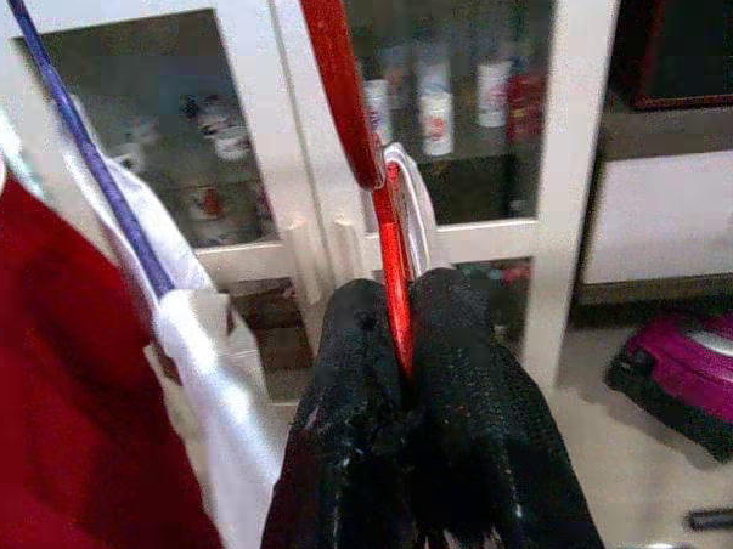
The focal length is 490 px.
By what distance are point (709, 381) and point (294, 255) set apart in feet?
2.40

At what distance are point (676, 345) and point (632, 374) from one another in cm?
9.0

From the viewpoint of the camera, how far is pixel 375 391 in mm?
64

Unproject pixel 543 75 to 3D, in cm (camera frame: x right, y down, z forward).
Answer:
(21.1, -23.5, 57.7)

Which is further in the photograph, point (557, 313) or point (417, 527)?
point (557, 313)

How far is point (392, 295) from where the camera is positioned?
0.269 feet

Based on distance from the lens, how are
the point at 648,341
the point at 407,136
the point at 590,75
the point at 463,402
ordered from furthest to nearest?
the point at 648,341 → the point at 407,136 → the point at 590,75 → the point at 463,402

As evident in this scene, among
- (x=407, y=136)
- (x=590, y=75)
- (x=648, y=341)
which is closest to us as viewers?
(x=590, y=75)

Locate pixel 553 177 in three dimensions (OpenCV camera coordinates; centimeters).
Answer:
(25.5, -13.1, 66.1)

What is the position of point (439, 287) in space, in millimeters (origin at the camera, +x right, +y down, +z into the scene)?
(13, 2, 84)

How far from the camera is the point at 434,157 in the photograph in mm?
697

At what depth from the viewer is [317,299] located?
2.426ft

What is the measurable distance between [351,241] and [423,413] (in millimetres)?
599

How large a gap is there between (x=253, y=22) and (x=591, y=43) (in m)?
0.37

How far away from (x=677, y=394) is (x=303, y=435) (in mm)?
994

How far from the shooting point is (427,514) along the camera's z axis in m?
0.06

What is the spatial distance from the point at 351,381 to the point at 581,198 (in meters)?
0.68

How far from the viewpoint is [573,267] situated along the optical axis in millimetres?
749

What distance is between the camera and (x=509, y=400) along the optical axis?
0.06m

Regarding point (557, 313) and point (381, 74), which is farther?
point (557, 313)

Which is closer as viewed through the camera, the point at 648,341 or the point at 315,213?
the point at 315,213

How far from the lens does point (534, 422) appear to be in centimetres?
6.1

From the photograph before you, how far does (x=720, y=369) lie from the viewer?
84.4 cm
